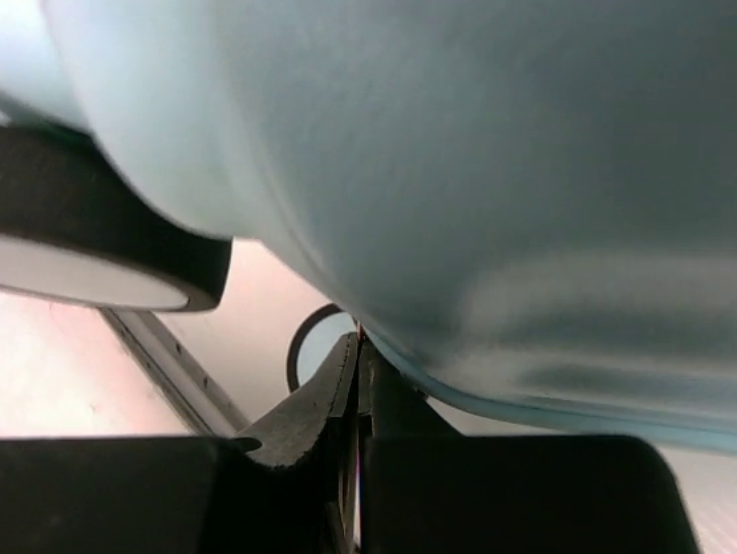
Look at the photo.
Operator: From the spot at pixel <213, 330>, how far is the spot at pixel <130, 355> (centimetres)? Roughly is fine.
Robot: 5 centimetres
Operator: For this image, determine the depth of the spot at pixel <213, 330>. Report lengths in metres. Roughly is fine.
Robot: 0.29 metres
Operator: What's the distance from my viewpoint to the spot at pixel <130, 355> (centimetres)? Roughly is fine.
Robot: 30 centimetres
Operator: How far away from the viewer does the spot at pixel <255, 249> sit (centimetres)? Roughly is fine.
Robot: 30 centimetres
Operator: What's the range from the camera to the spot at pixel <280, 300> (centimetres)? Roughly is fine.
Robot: 28 centimetres
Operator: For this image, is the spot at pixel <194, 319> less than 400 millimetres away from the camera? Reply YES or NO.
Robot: YES
